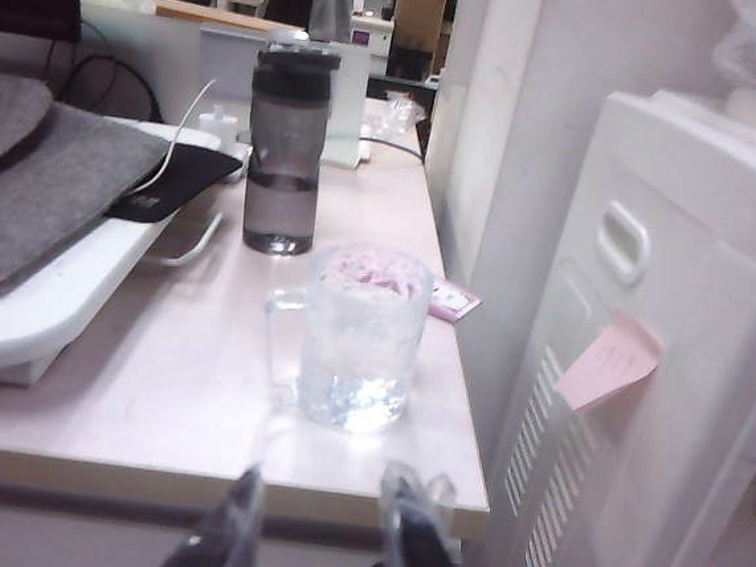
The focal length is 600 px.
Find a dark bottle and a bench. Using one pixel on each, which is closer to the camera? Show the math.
Dark bottle: at (286, 150), depth ~ 54.1 cm
Bench: at (186, 388), depth ~ 38.7 cm
Depths: 38.7 < 54.1
Closer: bench
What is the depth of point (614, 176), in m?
0.47
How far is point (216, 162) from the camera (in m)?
0.61
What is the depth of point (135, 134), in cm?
55.6
